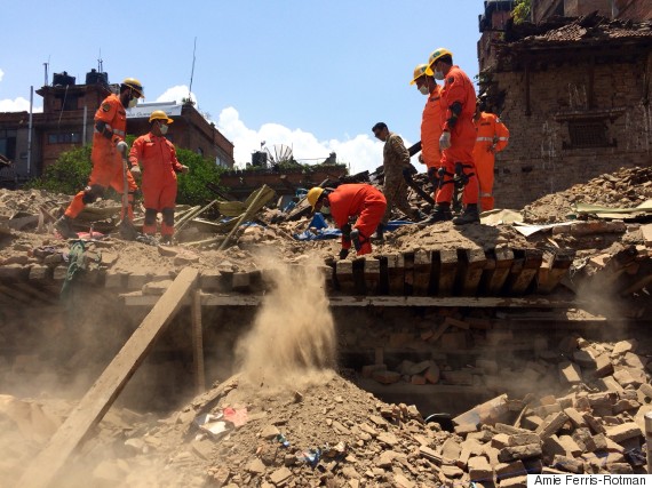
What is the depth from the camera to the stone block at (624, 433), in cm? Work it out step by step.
Edge pixels: (607, 437), (640, 427)
Physical size across the line of sight ≈ 25.4 cm
Apparent size = √((640 - 607)² + (437 - 427)²) = 34 px
Focal length ≈ 510 px
Distance = focal length × physical size / apparent size = 510 × 25.4 / 34 = 381.0 cm
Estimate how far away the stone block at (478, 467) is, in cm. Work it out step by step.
Edge pixels: (480, 456), (480, 482)
Physical size across the line of sight ≈ 18.5 cm
Apparent size = 482 - 456 = 26 px
Distance = focal length × physical size / apparent size = 510 × 18.5 / 26 = 362.9 cm
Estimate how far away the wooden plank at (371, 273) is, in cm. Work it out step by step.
Edge pixels: (371, 256), (371, 294)
Physical size across the line of sight ≈ 35.8 cm
Apparent size = 294 - 256 = 38 px
Distance = focal length × physical size / apparent size = 510 × 35.8 / 38 = 480.5 cm
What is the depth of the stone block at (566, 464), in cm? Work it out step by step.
Edge pixels: (552, 461), (583, 467)
Physical size across the line of sight ≈ 22.7 cm
Apparent size = √((583 - 552)² + (467 - 461)²) = 32 px
Distance = focal length × physical size / apparent size = 510 × 22.7 / 32 = 361.8 cm
